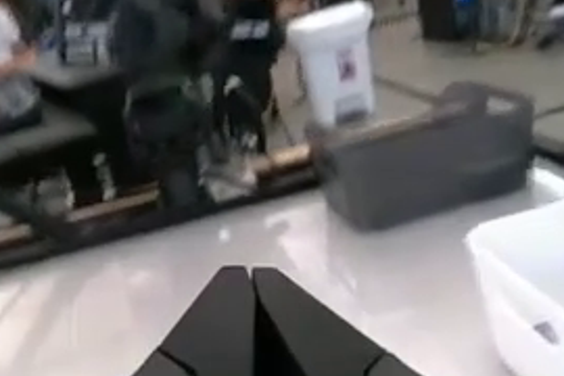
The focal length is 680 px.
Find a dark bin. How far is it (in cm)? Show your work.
Location: (439, 159)
Endpoints: (419, 118), (445, 208)
Span in pixels = √((445 − 419)² + (208 − 118)²) = 94 px
Real span ≈ 9.3 cm
Distance = focal length × real span / span in pixels = 680 × 9.3 / 94 = 67.3 cm
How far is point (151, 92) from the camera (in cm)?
73.4
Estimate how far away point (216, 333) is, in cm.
8.0
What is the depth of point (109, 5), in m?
0.538
